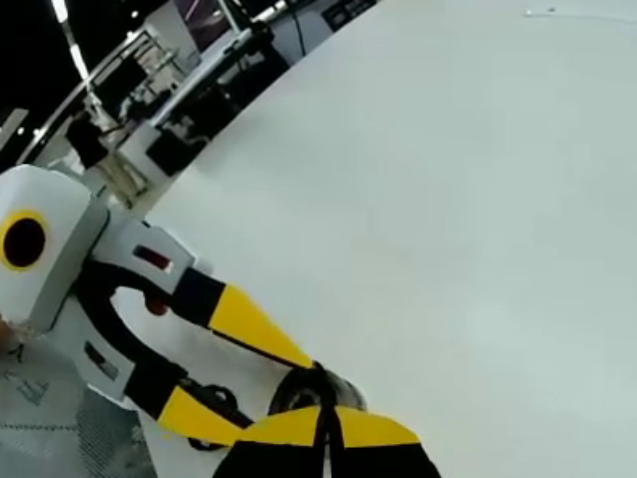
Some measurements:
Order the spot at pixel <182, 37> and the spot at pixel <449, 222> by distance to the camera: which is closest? Of the spot at pixel <182, 37> and the spot at pixel <449, 222>, nearest the camera position is the spot at pixel <449, 222>.
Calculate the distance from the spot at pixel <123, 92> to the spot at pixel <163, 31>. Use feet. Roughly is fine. The spot at pixel <123, 92> and the spot at pixel <163, 31> sit about 8 feet from each other.
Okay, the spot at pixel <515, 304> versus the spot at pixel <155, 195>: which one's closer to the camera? Looking at the spot at pixel <515, 304> and the spot at pixel <155, 195>, the camera sits closer to the spot at pixel <515, 304>.
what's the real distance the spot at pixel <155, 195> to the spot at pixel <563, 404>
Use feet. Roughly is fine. Going straight from the spot at pixel <155, 195> to the spot at pixel <563, 404> covers 13 feet.
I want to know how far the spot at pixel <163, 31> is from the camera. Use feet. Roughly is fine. The spot at pixel <163, 31> lies at roughly 14 feet from the camera.
